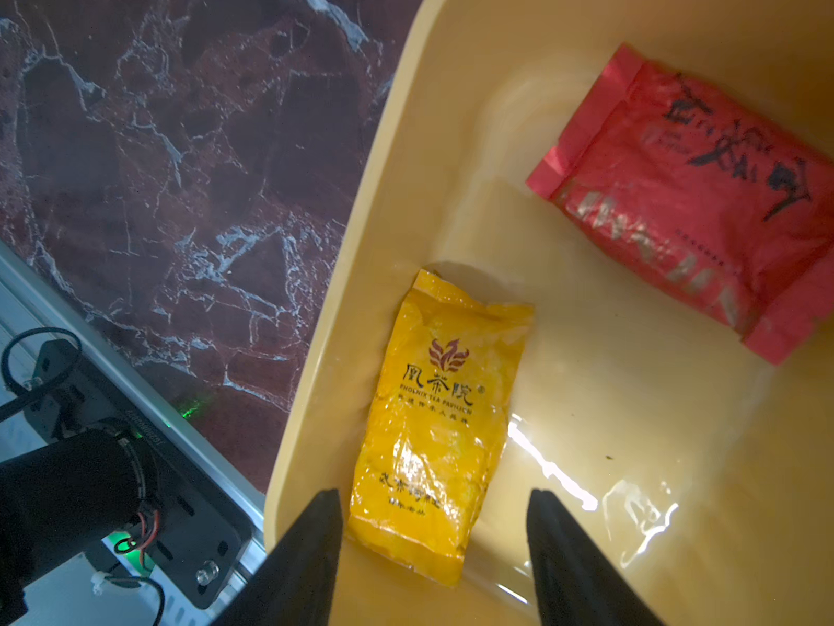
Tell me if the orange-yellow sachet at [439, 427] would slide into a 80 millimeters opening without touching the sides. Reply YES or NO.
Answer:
YES
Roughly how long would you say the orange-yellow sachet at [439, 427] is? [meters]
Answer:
I make the orange-yellow sachet at [439, 427] about 0.110 meters.
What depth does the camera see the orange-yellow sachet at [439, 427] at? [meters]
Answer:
Maybe 0.139 meters.
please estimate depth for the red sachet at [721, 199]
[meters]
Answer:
Depth: 0.107 meters.
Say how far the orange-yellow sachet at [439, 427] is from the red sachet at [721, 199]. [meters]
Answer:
They're about 0.118 meters apart.
